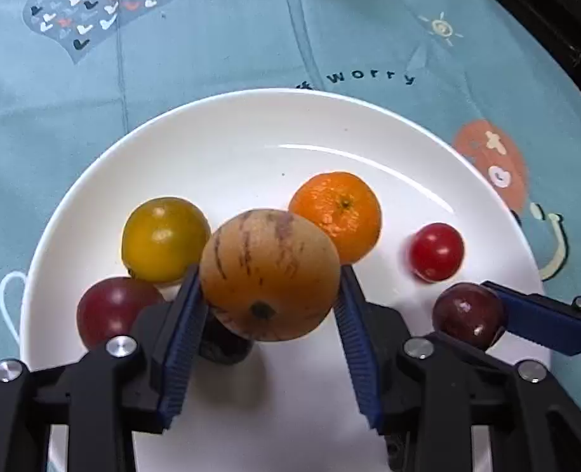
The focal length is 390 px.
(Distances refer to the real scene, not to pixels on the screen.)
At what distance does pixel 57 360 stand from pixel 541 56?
49.6cm

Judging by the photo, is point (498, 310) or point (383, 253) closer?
point (498, 310)

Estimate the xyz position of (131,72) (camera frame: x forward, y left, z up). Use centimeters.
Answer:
(24.6, 11.4, 11.5)

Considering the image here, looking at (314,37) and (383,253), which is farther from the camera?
(314,37)

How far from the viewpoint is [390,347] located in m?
0.087

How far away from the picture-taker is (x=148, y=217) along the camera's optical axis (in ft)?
0.515

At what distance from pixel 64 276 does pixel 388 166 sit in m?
0.184

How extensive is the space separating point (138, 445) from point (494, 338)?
15.1 centimetres

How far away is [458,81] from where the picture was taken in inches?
11.32

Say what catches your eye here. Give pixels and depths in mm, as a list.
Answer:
- yellow fruit [164,239]: 157 mm
- round tan fruit [269,276]: 100 mm
- dark plum [467,316]: 126 mm
- white plate [244,133]: 211 mm
- small red fruit [435,252]: 187 mm
- dark red fruit [113,311]: 139 mm

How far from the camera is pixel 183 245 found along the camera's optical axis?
0.527ft

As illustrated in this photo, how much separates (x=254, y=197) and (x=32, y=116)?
0.549ft

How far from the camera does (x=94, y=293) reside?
5.50 inches

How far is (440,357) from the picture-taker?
0.261 ft

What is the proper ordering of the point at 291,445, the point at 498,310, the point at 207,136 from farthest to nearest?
the point at 207,136, the point at 291,445, the point at 498,310

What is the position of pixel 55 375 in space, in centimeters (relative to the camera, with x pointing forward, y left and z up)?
(7.5, 5.3, -3.5)

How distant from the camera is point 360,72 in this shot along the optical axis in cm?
27.8

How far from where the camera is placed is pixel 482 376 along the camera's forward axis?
7.9 centimetres
